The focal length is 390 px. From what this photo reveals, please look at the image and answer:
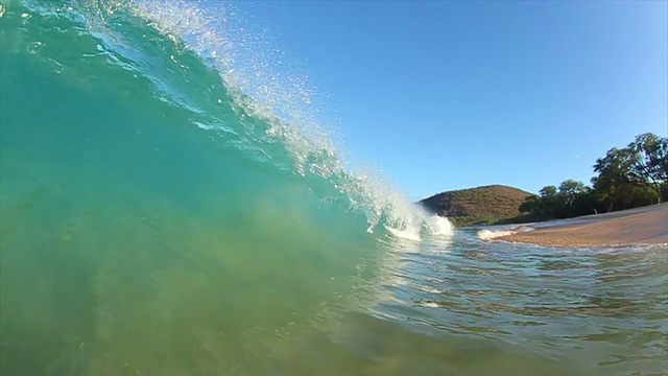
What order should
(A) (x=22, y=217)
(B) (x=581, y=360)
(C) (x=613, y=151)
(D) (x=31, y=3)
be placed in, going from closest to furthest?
(B) (x=581, y=360), (A) (x=22, y=217), (D) (x=31, y=3), (C) (x=613, y=151)

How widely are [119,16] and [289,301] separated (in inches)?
202

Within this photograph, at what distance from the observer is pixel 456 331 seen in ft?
8.37

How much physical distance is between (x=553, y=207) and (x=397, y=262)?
57.0 m

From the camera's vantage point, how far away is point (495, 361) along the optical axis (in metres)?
2.09

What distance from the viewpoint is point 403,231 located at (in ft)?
40.8

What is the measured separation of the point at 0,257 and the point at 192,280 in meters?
1.48

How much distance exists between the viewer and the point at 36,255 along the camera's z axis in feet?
10.3

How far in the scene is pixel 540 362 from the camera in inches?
82.0

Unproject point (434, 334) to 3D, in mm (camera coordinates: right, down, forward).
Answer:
(644, 937, 2469)

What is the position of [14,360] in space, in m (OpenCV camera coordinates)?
(-1.74, 0.94, 2.10)

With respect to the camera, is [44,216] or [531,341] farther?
[44,216]

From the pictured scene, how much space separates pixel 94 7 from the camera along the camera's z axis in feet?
17.9

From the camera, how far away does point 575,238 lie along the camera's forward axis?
14.2 metres

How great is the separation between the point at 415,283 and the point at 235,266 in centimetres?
194

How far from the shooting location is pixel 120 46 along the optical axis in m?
5.54

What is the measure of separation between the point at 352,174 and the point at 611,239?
8.84m

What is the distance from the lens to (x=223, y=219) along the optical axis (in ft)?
16.1

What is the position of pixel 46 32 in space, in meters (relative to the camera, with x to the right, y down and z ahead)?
(-3.65, -1.97, 4.90)

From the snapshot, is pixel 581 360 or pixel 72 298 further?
pixel 72 298

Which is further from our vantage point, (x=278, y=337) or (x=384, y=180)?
(x=384, y=180)

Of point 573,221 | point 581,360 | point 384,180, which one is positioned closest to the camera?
point 581,360

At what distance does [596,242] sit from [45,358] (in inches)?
537
